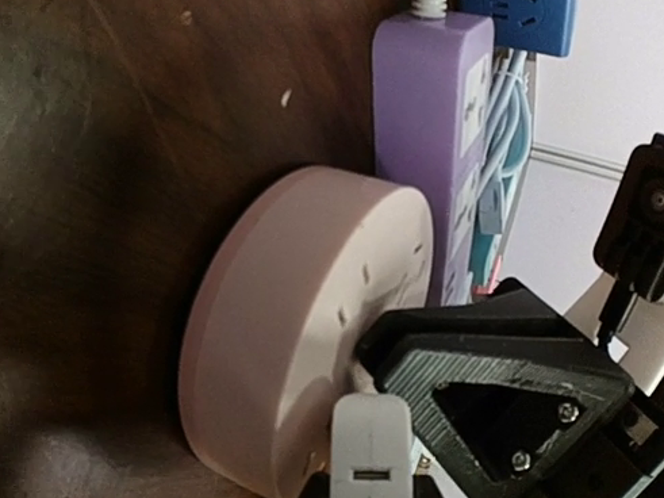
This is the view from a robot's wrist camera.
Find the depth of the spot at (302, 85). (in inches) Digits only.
4.5

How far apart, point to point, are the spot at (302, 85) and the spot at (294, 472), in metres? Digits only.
0.096

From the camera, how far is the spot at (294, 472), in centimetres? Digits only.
9.6

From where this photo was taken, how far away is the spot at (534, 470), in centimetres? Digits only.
12.2

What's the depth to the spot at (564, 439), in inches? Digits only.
4.7

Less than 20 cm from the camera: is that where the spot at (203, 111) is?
yes

